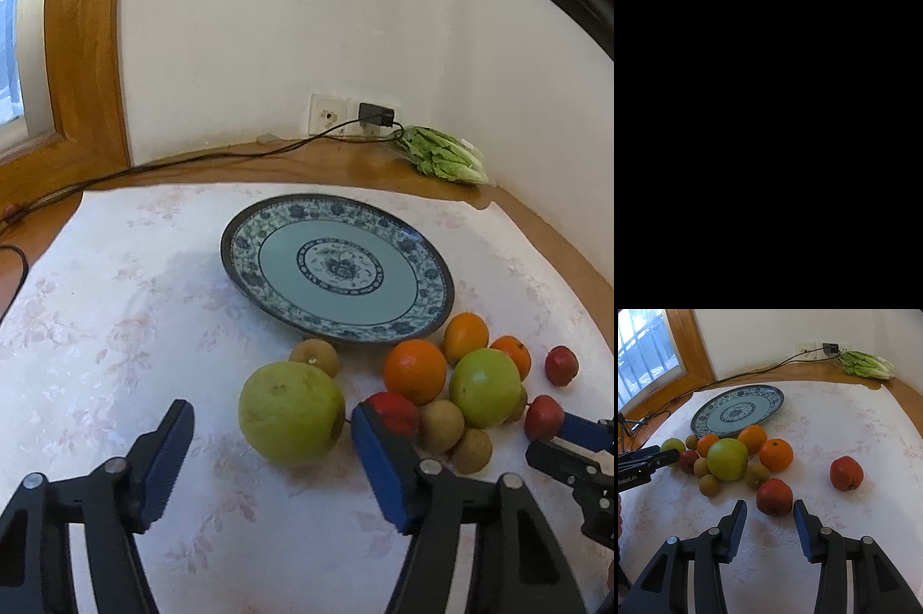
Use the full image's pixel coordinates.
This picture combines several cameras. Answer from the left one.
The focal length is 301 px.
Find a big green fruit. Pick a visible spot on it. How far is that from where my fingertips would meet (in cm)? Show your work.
Where the fingertips would meet: at (271, 409), depth ≈ 13.1 cm
Big green fruit: at (291, 411), depth ≈ 9.9 cm
Forward = object depth - fingertip depth = 9.9 - 13.1 = -3.2 cm
Right of the fingertips ≈ 0.7 cm
Down from the fingertips ≈ -0.8 cm
Distance = sqrt(forward^2 + right^2 + down^2) = sqrt((-3.2)^2 + 0.7^2 + (-0.8)^2) = 3.4 cm
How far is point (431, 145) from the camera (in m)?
0.426
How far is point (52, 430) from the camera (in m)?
0.125
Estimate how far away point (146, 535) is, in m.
0.101
